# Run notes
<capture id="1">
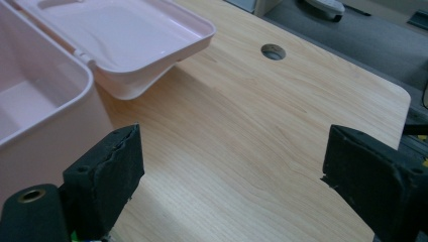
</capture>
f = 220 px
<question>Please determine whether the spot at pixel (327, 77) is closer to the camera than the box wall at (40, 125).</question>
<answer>No</answer>
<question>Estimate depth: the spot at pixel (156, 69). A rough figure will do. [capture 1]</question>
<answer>~23 cm</answer>
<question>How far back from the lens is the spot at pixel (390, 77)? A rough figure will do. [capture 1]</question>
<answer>~124 cm</answer>
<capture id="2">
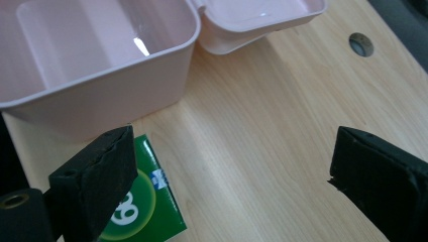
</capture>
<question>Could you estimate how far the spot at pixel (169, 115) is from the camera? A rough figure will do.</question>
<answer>~28 cm</answer>
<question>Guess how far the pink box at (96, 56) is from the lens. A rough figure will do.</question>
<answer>~29 cm</answer>
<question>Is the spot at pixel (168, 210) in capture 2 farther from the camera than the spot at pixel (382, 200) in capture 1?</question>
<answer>Yes</answer>
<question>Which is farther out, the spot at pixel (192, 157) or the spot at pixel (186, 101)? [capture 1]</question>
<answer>The spot at pixel (186, 101)</answer>
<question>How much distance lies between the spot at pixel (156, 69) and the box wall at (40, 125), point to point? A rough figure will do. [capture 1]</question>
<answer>~11 cm</answer>
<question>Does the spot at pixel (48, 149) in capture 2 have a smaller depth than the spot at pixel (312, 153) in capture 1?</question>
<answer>Yes</answer>
